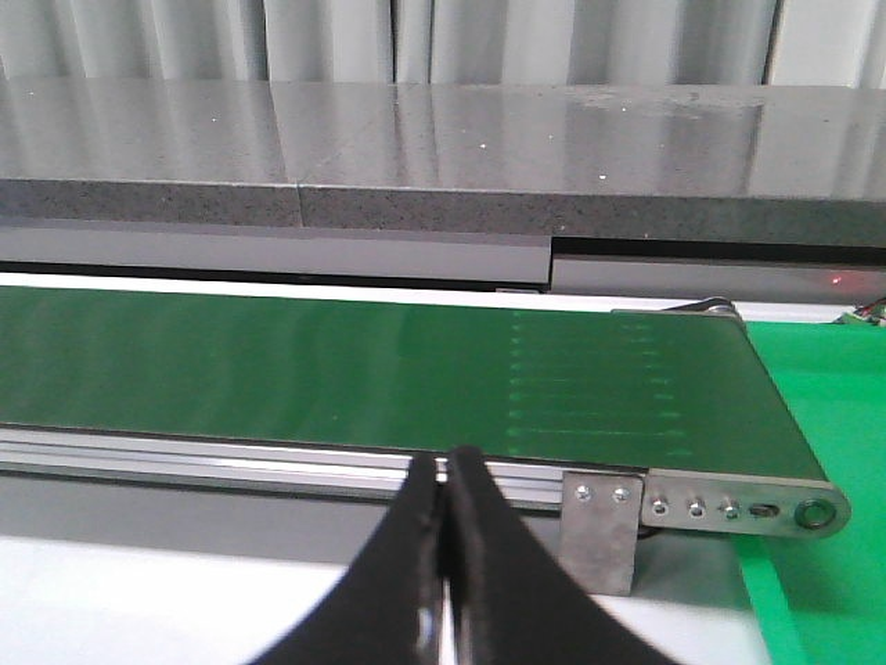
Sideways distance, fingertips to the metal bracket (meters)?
right 0.067 m
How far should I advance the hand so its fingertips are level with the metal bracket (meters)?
roughly 0.153 m
